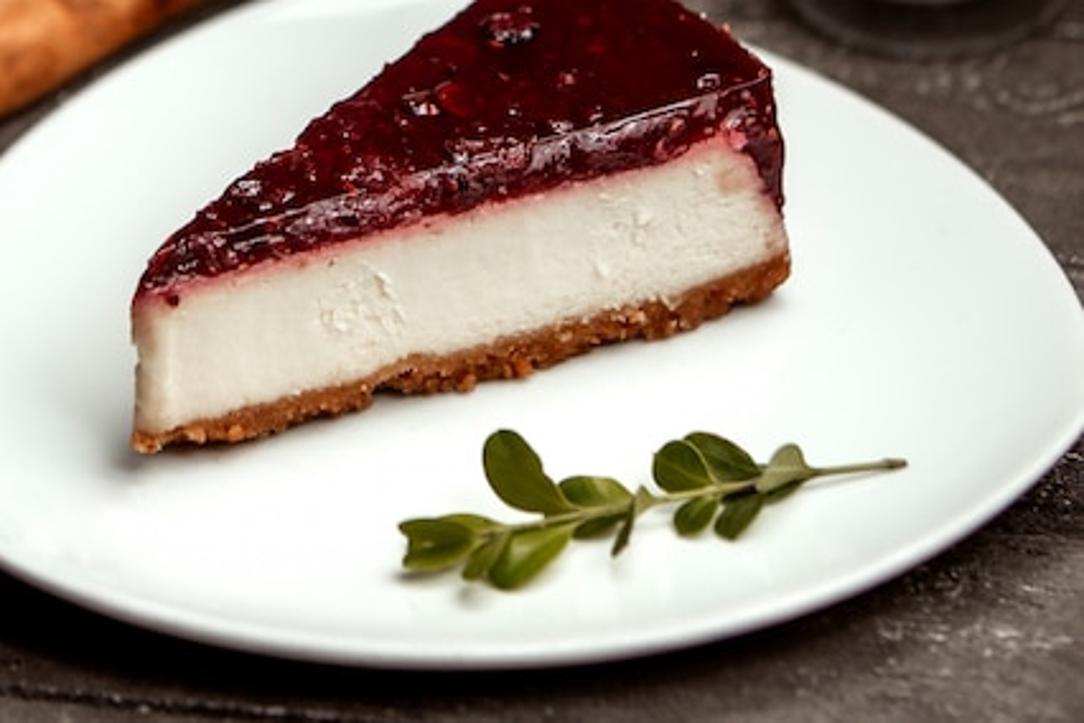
Prompt: Report the depth value at the point at column 148, row 108.
Response: Approx. 0.698 m.

Prompt: At what distance from the camera does the white cream cheese layer at column 451, row 283 appear?
Response: Approx. 0.648 m.

Prompt: Depth estimate for the slice of cheesecake at column 474, row 215, please.
Response: Approx. 0.643 m.

Prompt: I'm wondering how far the green herb sprig at column 606, row 502 is from the slice of cheesecake at column 474, row 215.
Response: Approx. 0.057 m.

